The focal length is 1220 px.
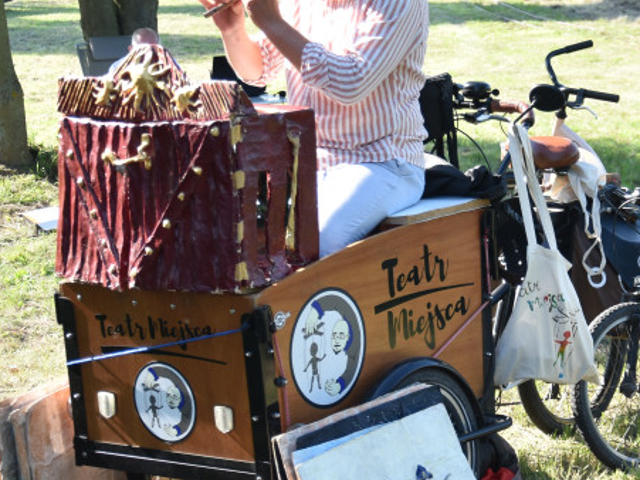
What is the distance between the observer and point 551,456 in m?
4.54

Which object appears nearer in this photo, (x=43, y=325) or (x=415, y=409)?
(x=415, y=409)

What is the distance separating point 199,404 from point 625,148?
24.9 ft

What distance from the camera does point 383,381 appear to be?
148 inches

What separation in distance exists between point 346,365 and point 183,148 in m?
0.86

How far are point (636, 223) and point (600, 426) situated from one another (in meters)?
0.83

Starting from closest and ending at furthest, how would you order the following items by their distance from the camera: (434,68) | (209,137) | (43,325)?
(209,137)
(43,325)
(434,68)

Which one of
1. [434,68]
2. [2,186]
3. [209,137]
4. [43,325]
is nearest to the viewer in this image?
[209,137]

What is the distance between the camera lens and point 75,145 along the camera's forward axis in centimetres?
350

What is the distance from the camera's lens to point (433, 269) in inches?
157

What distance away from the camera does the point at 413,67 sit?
4.06 meters

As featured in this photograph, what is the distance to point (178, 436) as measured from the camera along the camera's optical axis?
361cm

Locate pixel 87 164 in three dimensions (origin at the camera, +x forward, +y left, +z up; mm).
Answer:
(3481, 641, 212)

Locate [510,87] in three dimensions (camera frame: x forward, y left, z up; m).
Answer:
(14.54, -2.29, 1.84)

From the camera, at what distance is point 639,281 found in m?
4.46

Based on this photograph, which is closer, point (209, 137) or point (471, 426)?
point (209, 137)

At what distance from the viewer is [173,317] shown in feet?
11.5

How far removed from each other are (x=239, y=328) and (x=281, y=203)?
1.17 ft

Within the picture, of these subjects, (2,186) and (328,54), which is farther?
(2,186)

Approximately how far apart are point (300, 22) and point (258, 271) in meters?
1.27

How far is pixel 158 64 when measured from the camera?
10.9 ft

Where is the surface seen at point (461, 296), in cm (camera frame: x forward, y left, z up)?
(413, -48, -19)

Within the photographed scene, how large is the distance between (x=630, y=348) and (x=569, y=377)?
1.42ft
